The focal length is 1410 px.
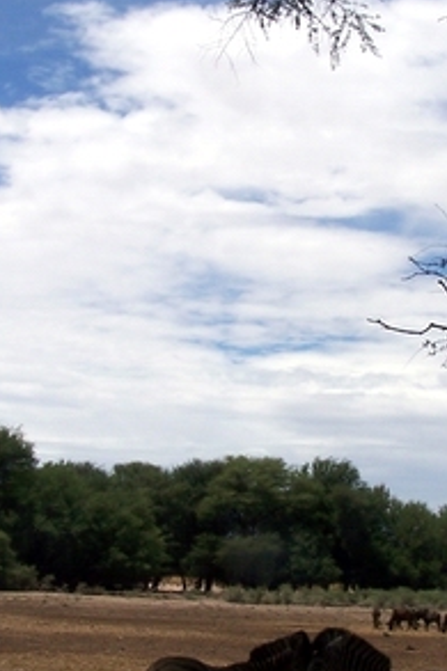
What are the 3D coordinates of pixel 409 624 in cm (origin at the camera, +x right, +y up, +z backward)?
(648, -1008, -4862)

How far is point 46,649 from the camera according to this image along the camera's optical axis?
29339 millimetres

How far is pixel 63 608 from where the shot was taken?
170 ft

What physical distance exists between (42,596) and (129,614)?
1193 cm

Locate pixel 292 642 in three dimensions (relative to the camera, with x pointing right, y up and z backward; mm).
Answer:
(582, -2606, -11851)

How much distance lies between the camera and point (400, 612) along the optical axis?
47.5 metres

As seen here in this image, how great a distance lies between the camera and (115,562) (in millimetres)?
79195

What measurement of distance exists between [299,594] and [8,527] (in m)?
16.8

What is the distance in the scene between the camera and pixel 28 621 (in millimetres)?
40083

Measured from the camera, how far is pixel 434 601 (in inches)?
2847

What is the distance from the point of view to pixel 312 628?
45715 millimetres

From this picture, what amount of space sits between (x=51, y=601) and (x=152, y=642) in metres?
24.0

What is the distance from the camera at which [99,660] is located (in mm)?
27056

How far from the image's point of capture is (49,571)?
3087 inches

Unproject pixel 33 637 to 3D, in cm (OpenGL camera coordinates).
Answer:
(-445, -708, -3294)
